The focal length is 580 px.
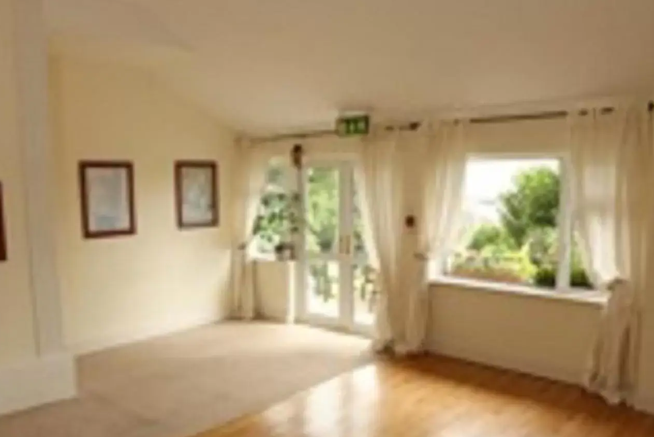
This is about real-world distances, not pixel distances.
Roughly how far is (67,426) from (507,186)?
3.96 metres

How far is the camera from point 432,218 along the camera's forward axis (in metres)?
5.32

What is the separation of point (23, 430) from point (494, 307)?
3.77 metres

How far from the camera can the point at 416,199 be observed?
5556 mm

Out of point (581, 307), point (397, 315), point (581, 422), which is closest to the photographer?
point (581, 422)

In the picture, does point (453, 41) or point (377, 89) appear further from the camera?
point (377, 89)

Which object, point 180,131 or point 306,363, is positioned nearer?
point 306,363

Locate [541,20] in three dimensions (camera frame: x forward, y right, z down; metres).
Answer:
(3.59, 1.28, -1.17)

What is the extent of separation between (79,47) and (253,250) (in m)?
3.00

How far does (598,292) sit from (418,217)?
1665 mm

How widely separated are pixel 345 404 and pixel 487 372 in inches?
58.3

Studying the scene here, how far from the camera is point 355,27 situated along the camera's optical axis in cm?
409

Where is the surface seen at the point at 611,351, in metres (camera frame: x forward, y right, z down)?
(4.28, 2.10, 0.99)

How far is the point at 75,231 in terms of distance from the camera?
546 cm

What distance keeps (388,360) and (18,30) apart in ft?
12.8

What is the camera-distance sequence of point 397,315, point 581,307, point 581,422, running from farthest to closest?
point 397,315 > point 581,307 > point 581,422

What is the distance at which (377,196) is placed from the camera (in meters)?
5.69

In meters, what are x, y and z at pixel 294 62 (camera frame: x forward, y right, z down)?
(4.85, -0.27, -1.26)

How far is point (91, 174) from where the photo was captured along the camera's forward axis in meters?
5.53

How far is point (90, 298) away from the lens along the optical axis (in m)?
5.60

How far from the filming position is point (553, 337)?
4.77 m

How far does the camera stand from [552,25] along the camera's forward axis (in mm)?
3624

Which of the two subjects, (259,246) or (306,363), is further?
(259,246)
